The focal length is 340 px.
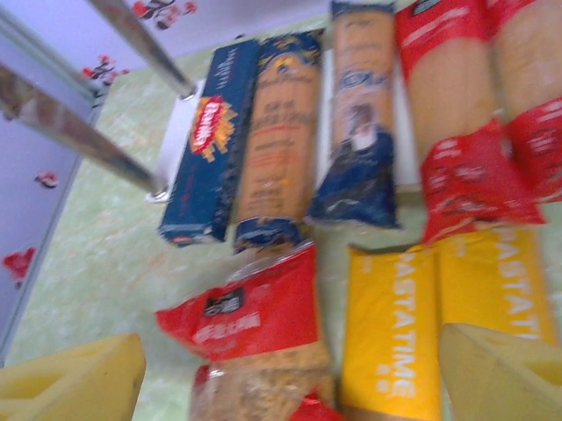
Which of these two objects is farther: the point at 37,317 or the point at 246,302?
the point at 37,317

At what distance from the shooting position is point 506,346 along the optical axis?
0.074 metres

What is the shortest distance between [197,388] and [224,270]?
15.2 centimetres

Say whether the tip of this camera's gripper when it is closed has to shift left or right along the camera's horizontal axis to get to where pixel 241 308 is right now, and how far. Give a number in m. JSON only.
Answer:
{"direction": "left", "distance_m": 0.039}

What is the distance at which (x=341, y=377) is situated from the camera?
0.320m

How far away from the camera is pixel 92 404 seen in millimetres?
71

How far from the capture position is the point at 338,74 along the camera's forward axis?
36.2cm

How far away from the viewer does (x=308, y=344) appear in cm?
30.1

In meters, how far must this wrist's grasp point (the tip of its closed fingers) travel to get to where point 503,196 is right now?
0.209

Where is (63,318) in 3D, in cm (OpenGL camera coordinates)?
(-33.0, -16.2, -50.8)

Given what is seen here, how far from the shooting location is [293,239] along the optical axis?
0.317 metres

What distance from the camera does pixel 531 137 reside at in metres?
0.250

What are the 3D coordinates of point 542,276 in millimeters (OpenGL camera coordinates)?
(218, -55, -285)

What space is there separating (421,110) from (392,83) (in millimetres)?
62

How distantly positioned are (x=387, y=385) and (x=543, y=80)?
0.897 ft

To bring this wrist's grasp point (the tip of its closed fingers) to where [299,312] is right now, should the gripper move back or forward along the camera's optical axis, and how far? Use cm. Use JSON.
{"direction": "forward", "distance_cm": 21.0}

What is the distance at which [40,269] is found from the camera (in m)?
0.575

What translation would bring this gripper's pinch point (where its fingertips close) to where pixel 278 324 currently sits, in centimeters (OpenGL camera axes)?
(-0.6, -6.0, -19.6)

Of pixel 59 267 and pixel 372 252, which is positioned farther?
pixel 59 267

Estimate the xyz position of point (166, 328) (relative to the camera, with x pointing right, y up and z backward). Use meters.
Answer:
(-0.113, -0.113, -0.327)

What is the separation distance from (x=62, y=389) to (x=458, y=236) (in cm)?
32.6

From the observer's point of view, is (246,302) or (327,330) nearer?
(246,302)

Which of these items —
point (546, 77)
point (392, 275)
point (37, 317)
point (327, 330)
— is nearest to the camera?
point (546, 77)

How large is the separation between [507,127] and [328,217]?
16.1 cm

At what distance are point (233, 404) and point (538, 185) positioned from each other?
11.54 inches

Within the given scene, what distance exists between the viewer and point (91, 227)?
0.567m

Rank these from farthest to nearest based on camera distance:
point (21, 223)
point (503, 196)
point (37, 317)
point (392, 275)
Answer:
point (21, 223) > point (37, 317) > point (392, 275) > point (503, 196)
